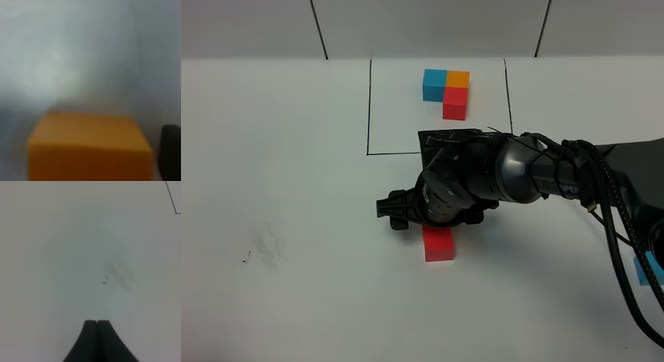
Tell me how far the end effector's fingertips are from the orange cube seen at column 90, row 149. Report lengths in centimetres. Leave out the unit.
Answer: 3.0
